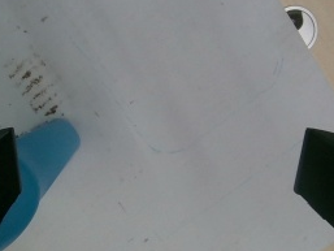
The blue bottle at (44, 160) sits nineteen centimetres from the camera.
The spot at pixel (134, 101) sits thirty centimetres from the camera.
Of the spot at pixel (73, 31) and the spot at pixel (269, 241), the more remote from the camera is the spot at pixel (269, 241).
